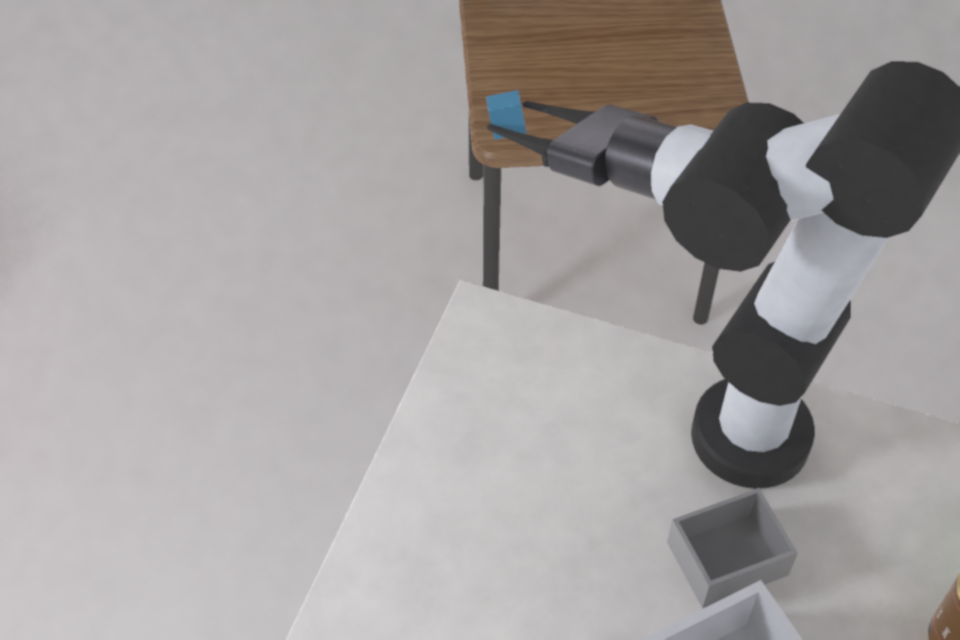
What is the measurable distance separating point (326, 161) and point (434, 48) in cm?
39.2

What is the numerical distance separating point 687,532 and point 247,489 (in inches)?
40.22

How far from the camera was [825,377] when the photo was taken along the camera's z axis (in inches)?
92.92

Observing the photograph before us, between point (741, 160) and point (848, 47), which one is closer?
point (741, 160)

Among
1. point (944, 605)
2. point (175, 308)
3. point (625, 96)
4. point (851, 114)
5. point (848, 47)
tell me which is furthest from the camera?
point (848, 47)

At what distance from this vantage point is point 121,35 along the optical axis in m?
2.90

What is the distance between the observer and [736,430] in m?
1.42

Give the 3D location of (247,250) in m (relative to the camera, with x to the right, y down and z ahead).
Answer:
(-0.435, -0.130, 2.533)

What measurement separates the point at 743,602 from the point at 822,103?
5.611 feet

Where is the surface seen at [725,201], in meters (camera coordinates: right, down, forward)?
(0.198, -0.095, 1.089)

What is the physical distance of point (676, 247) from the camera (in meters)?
2.54

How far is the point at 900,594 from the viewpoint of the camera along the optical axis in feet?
4.49

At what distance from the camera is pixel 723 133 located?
44.34 inches

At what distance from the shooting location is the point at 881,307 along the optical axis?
2455 mm

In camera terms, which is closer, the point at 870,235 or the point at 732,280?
the point at 870,235

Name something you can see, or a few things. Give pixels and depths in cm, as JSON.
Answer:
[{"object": "tray", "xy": [731, 546], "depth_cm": 139.8}]

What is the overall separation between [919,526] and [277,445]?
3.846 ft

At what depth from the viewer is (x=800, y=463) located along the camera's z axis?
1.43 m
